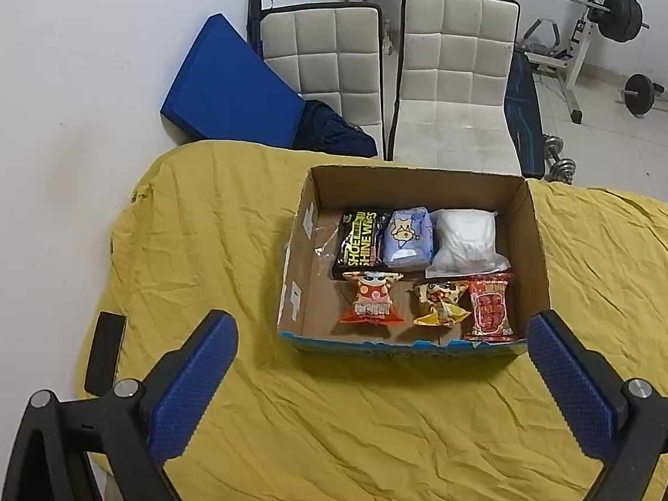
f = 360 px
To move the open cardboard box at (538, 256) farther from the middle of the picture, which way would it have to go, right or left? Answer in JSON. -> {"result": "right"}
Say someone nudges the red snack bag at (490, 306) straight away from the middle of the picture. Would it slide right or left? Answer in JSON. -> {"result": "right"}
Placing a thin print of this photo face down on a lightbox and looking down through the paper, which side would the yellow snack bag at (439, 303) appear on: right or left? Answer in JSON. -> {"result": "left"}
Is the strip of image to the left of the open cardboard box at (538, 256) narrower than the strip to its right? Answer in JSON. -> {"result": "no"}
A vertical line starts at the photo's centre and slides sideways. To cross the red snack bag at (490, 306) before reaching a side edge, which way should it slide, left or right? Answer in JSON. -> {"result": "right"}
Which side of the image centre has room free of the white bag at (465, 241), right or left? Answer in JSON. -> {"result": "left"}
